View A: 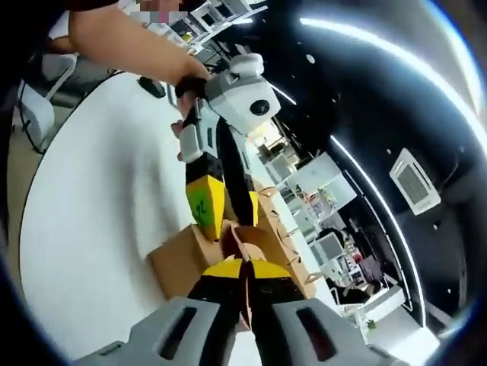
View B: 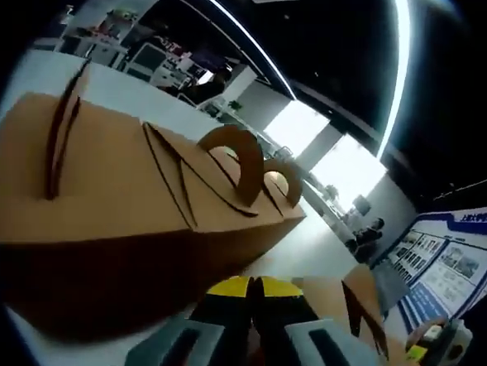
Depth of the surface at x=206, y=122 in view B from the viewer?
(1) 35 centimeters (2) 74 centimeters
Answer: 2
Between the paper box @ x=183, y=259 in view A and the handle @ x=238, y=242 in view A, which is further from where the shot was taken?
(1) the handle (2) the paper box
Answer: 1
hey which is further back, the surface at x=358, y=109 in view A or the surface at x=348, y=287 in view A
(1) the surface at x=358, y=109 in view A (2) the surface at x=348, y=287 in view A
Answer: 1
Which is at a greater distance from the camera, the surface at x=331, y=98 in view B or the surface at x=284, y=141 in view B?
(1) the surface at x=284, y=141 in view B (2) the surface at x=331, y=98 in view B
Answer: 1
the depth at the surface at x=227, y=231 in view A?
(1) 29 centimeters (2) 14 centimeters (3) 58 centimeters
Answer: 2
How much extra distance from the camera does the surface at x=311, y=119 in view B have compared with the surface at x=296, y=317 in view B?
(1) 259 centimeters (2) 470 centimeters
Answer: 2
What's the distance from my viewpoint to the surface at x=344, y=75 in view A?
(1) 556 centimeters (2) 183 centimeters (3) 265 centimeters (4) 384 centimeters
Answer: 2
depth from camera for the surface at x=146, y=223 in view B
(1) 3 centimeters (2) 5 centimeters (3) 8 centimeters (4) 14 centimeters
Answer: 2
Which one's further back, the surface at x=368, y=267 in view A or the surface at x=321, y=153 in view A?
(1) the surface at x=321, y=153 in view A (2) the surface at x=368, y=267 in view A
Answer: 1
